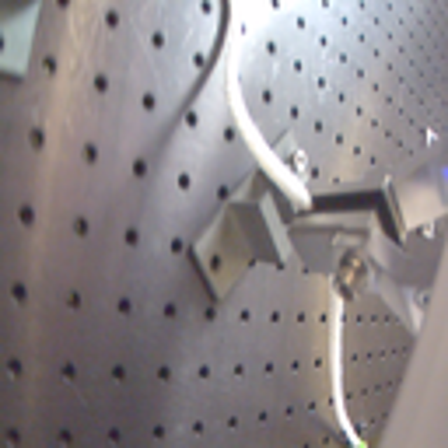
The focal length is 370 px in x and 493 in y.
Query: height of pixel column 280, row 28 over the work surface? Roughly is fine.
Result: around 0 mm
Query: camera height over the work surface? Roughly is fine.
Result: around 165 mm
